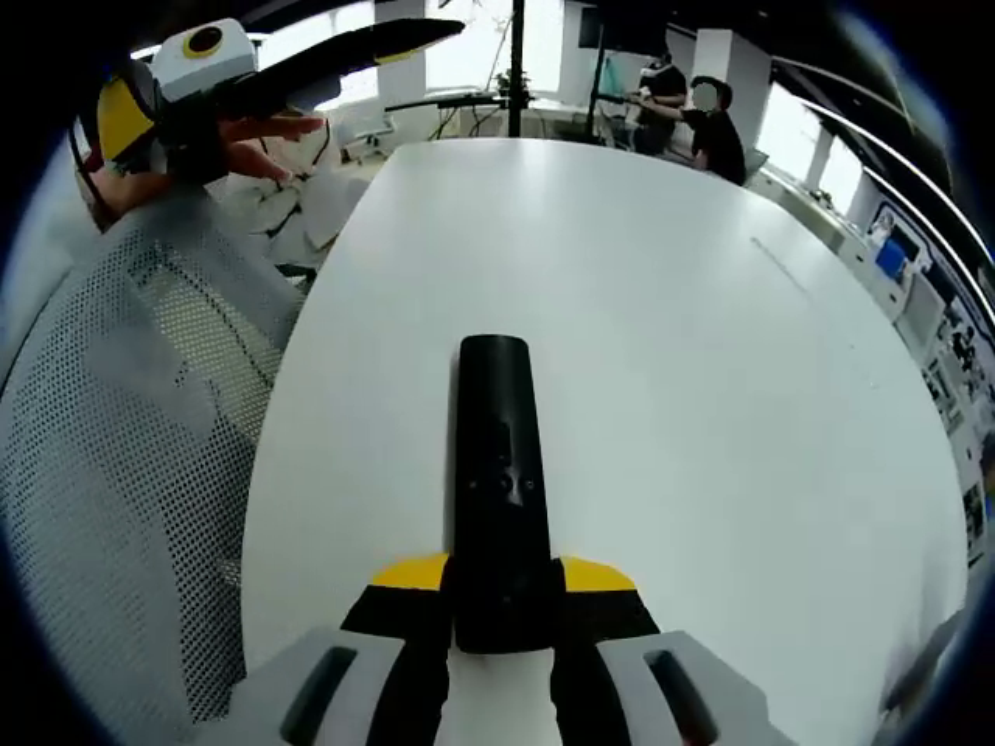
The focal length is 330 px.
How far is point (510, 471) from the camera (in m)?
0.123
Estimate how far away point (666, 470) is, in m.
0.150
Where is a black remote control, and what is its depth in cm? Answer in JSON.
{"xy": [502, 614], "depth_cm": 9.3}
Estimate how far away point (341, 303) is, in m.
0.215
